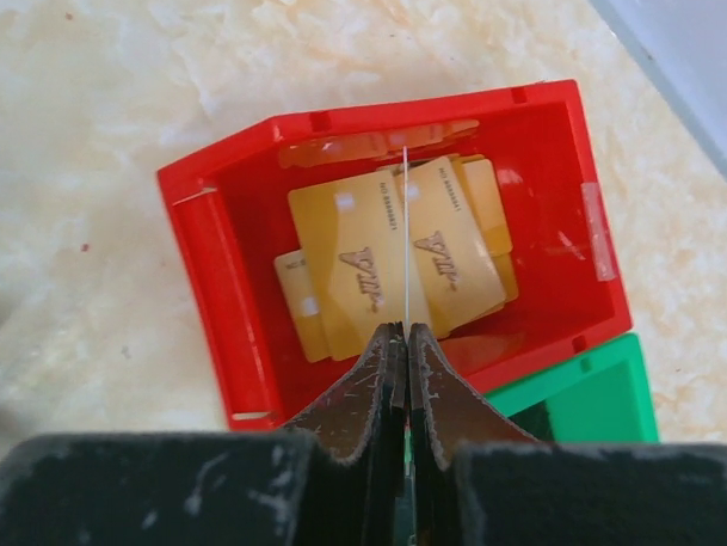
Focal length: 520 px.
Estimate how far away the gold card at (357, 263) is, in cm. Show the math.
Real span ~ 4.9 cm
Edge pixels: (311, 276), (404, 251)
Apparent span = sqrt((404 - 311)**2 + (276 - 251)**2) = 96 px
Depth = focal length * real span / apparent span = 520 * 4.9 / 96 = 26.5 cm
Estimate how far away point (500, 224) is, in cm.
29.1
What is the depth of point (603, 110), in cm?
34.8
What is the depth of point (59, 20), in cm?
21.7
